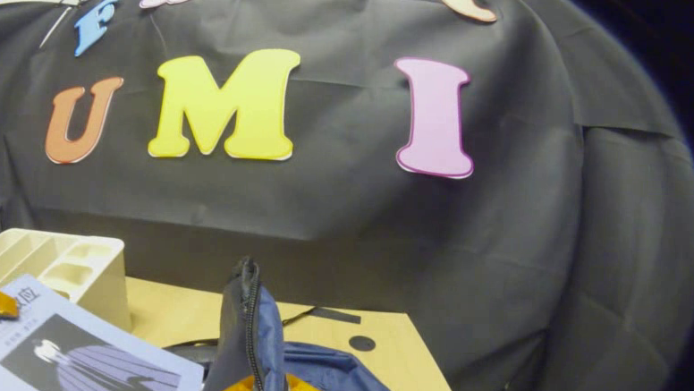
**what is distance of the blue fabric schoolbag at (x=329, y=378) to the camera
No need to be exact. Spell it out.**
thirteen inches

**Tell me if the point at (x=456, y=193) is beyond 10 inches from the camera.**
yep

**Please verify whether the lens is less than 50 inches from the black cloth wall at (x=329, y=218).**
yep

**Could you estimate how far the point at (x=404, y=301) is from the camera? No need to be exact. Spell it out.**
twenty-five inches

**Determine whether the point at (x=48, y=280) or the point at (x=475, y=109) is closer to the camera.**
the point at (x=48, y=280)

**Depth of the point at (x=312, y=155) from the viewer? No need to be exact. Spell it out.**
twenty-four inches

